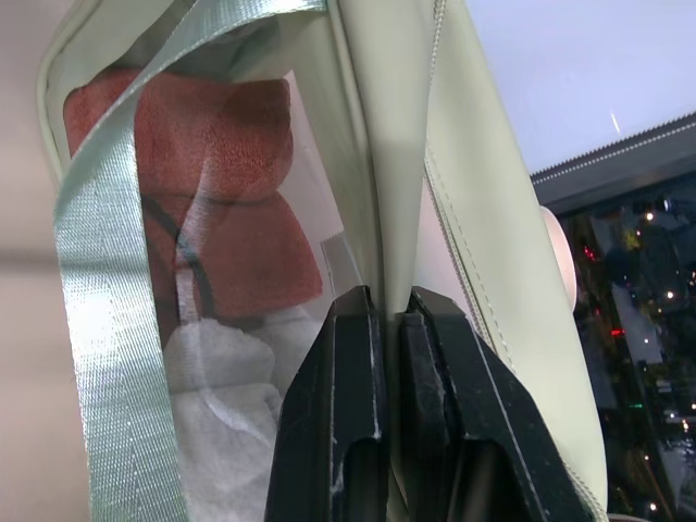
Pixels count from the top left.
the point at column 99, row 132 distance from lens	0.115 m.
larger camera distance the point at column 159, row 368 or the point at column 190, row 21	The point at column 159, row 368.
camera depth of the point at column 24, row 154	0.174 m.
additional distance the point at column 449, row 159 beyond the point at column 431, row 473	0.053 m.
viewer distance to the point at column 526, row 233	0.116 m.
